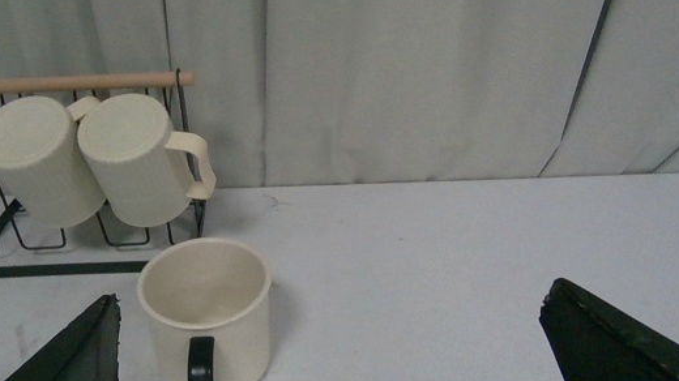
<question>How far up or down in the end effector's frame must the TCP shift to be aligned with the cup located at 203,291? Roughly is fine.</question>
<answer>9 in down.</answer>
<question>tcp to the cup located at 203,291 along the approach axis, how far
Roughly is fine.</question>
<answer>10 in.</answer>
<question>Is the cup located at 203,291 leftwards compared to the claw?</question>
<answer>yes</answer>
